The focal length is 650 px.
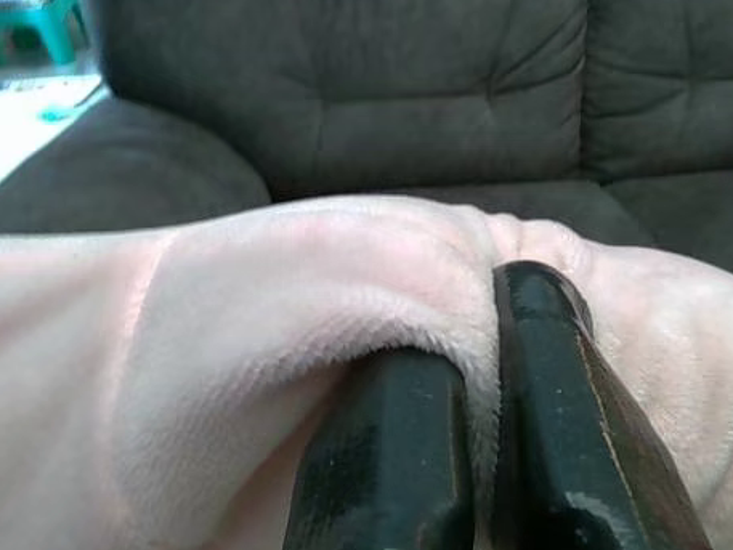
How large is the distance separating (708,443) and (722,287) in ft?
0.102

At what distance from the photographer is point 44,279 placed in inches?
4.00

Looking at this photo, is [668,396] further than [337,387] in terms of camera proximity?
Yes

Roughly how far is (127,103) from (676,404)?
920 mm

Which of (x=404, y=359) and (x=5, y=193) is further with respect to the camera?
(x=5, y=193)

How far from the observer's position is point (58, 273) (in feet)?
0.333

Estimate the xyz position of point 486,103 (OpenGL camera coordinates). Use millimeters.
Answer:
(166, 237, -870)

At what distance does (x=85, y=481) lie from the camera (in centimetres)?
8.6

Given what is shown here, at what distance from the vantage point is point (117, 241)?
4.80 inches

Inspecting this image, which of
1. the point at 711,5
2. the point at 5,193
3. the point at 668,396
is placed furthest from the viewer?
the point at 711,5

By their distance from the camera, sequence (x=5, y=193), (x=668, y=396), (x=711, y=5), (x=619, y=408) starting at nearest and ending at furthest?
1. (x=619, y=408)
2. (x=668, y=396)
3. (x=5, y=193)
4. (x=711, y=5)

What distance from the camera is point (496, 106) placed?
0.872m

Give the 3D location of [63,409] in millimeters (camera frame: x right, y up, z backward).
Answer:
(-42, -19, -94)

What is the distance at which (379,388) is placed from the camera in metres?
0.063

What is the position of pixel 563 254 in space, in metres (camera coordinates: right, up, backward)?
(0.034, 0.004, -0.108)

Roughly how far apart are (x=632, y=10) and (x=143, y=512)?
3.099ft

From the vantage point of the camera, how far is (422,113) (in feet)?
2.832

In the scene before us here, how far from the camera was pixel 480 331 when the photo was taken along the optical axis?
0.229ft

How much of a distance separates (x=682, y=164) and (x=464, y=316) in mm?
941

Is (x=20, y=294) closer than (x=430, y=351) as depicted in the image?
No

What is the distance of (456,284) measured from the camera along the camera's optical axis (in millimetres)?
74

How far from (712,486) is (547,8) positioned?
875 millimetres
